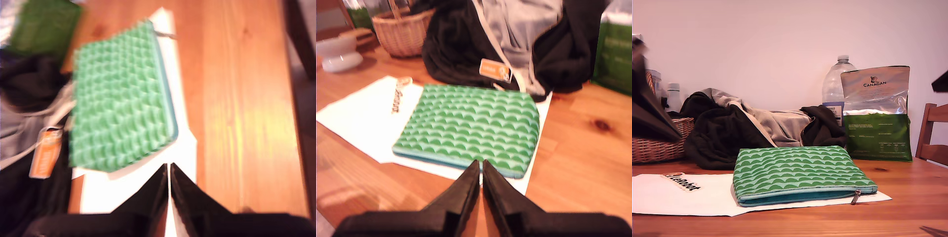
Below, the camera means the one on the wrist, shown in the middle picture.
How far does the orange tag @ (495,69) lie from the point of view of this shot in cm? No need to be exact. Answer in a sentence. The range from the camera to the orange tag @ (495,69) is 54 cm.
how far away is pixel (498,188) from the camera in this shot
I need it in cm. No need to be exact. Answer in a sentence. The distance from the camera to pixel (498,188) comes out to 9 cm.
Would you say pixel (531,42) lies more than 22 cm from where the camera is? Yes.
What's the camera's distance to pixel (495,176) in cm? No need to be exact. Tell me briefly. Along the camera's viewing axis, pixel (495,176) is 11 cm out.
Which is further into the scene, pixel (453,20) or pixel (548,164)? Answer in a sentence. Of the two, pixel (453,20) and pixel (548,164), the farther is pixel (453,20).
Does the gap between the lens and pixel (516,26) exceed 28 cm? Yes.
What's the distance from my viewpoint to pixel (590,120) in cm? No need to be exact. Tell me briefly. The camera sees pixel (590,120) at a depth of 38 cm.
Pixel (495,176) and the orange tag @ (495,69): distance in cm? No need to be exact. Answer in a sentence. A string stretched from pixel (495,176) to the orange tag @ (495,69) would measure 46 cm.
